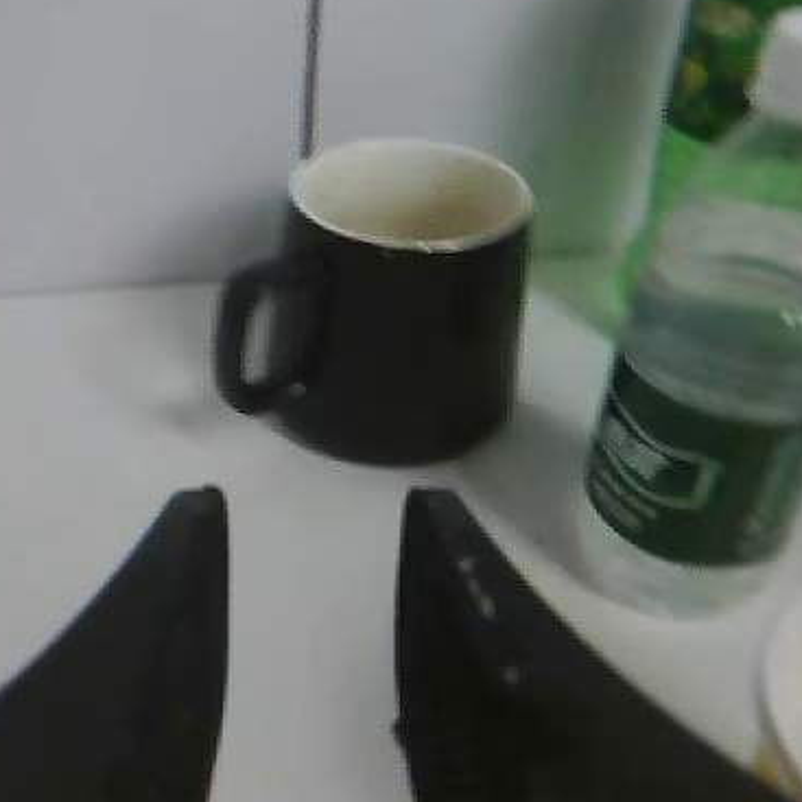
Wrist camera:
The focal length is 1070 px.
**Forward gap along the gripper's pointing direction between gripper tips and the black mug seen at (x=398, y=307)?
A: 4.2 inches
B: 8.1 inches**
B

**what's the side-to-side gap from the fingers to the black mug seen at (x=398, y=307)
A: 1.2 inches left
B: 1.2 inches right**
B

